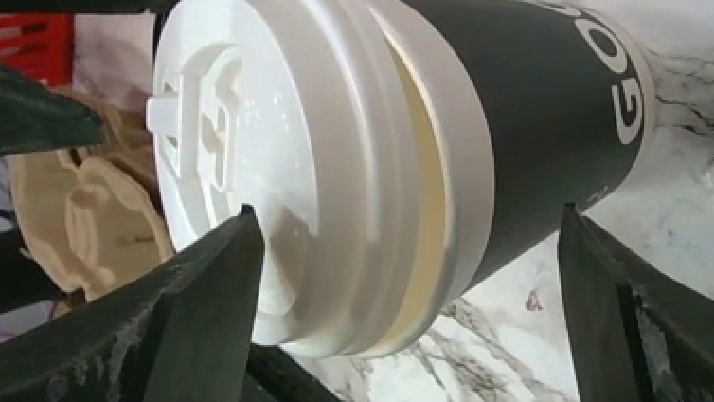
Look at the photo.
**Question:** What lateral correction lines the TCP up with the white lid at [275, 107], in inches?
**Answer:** Roughly 1.0 inches left for the white lid at [275, 107].

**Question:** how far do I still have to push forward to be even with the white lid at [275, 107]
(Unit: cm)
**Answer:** Approximately 1.2 centimeters.

